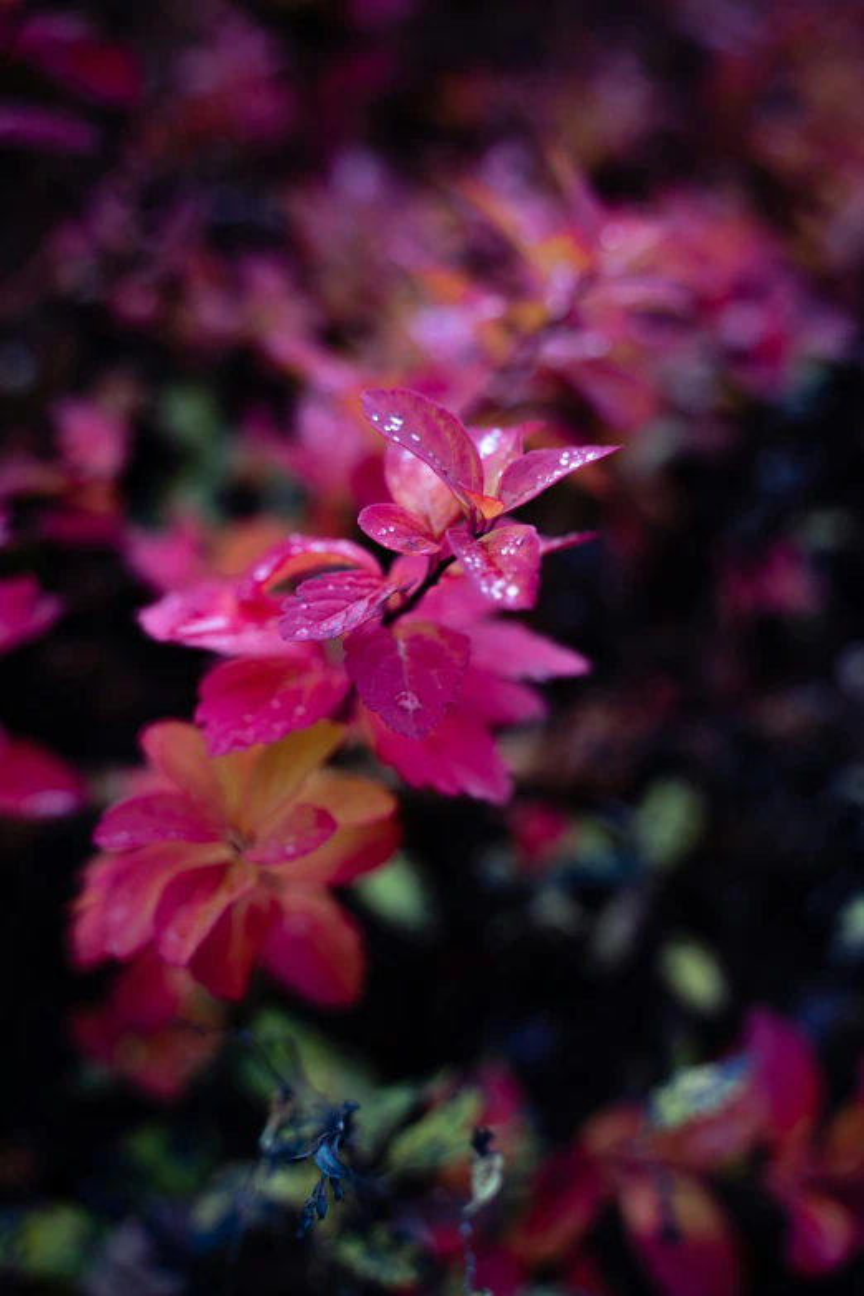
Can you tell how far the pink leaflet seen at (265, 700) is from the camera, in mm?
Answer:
Roughly 196 millimetres from the viewpoint.
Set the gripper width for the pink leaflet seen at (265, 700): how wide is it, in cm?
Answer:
1.5 centimetres or so.
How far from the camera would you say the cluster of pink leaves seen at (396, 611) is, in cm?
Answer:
I'd say 20.2 centimetres.
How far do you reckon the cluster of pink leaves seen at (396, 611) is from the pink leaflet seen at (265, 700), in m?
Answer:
I'd say 0.029 metres.
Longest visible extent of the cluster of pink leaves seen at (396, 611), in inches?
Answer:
It measures roughly 3.5 inches.
